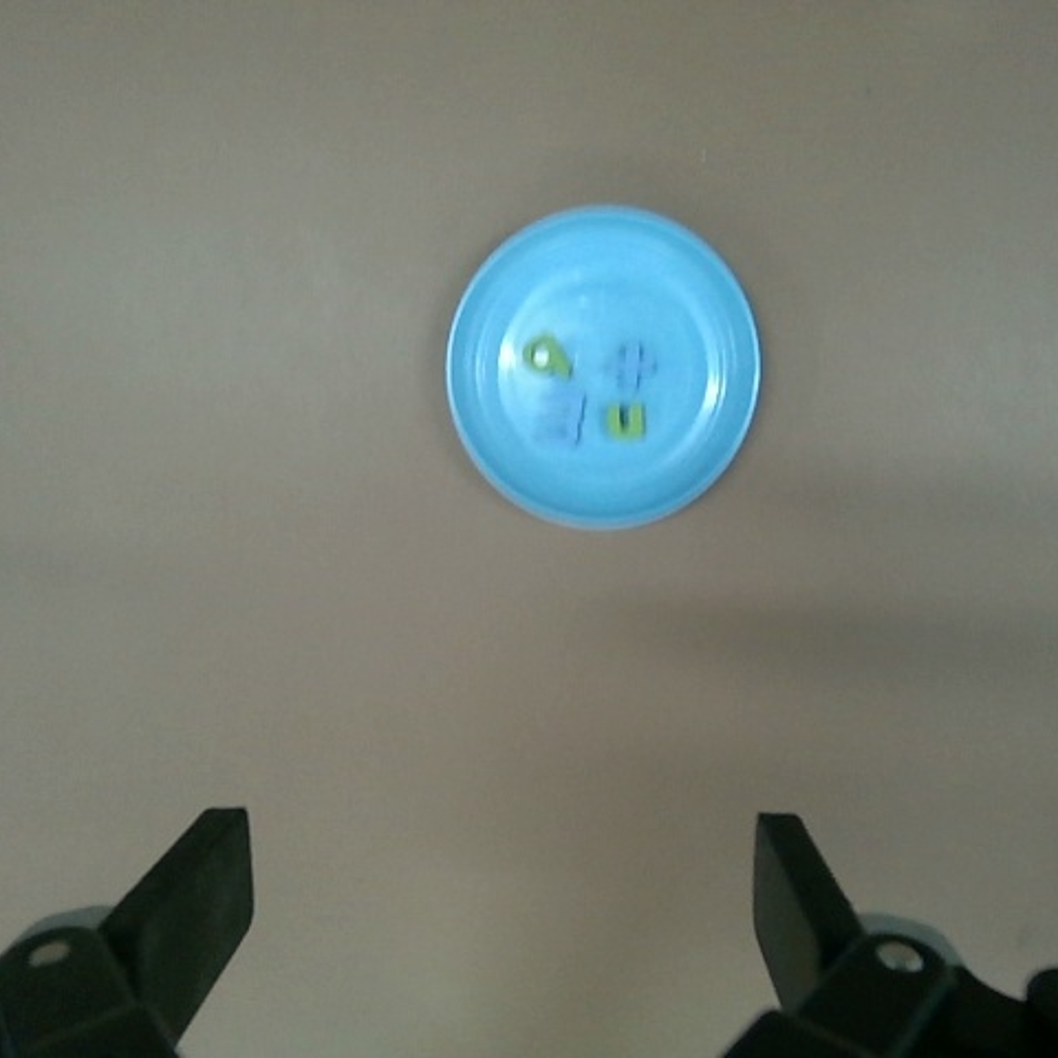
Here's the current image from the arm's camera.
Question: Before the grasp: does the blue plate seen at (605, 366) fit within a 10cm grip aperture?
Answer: No.

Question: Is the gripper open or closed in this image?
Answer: Open

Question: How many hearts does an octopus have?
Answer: Three hearts

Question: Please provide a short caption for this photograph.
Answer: Small items viewed from above

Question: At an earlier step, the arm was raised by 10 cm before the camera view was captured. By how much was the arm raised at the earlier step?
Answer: The arm was raised by 10 cm.

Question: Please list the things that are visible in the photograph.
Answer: Blue plate, small green and bluish pieces, gripper fingers, plain surface

